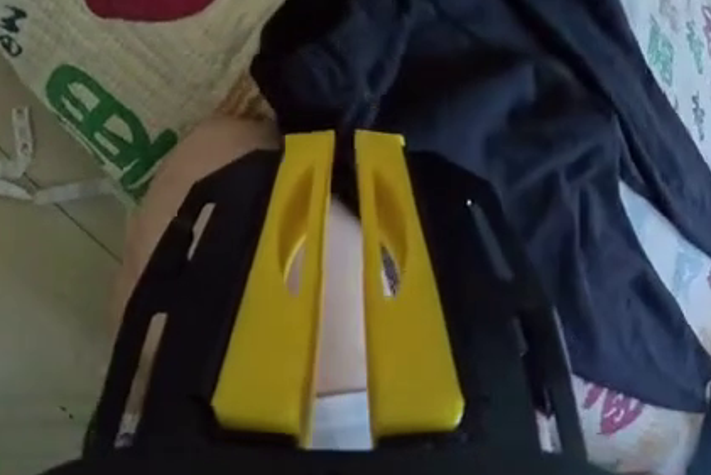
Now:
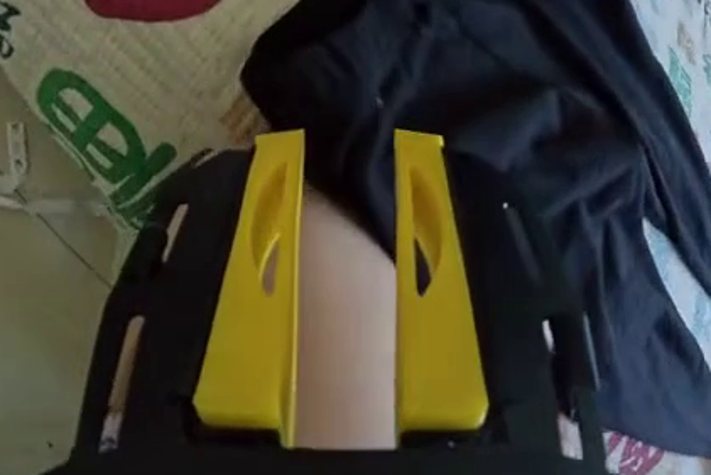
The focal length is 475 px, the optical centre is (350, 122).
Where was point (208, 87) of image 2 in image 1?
[204, 79]
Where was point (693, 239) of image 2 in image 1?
[675, 195]
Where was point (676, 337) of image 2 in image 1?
[655, 296]
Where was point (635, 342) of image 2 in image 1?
[613, 298]
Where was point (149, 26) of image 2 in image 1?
[148, 26]
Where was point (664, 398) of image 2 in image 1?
[644, 354]
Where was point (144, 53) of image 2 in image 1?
[145, 50]
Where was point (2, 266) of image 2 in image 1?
[12, 246]
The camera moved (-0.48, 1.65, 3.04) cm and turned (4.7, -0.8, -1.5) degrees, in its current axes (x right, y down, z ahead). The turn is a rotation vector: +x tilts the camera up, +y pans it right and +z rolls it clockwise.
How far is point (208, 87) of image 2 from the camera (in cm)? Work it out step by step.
In image 1: (204, 79)
Lens distortion: small
Without the rotation = (204, 79) rotated by (-4.7, 0.8, 1.5) degrees = (213, 114)
Parallax in y = 114 − 87 = 27 px
Pixels from centre = 114 − 122 = -8 px
Depth = (focal length × move down − pixels from centre × move ahead) ÷ parallax = (475 × 1.65 − (-8) × 3.04) ÷ 27 = (783.75 − (-24.32)) ÷ 27 = 808.07 ÷ 27 = 29.9 cm
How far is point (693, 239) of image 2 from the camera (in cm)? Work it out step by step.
In image 1: (675, 195)
Lens distortion: too large to triangulate
Estimated depth ≈ 60.3 cm
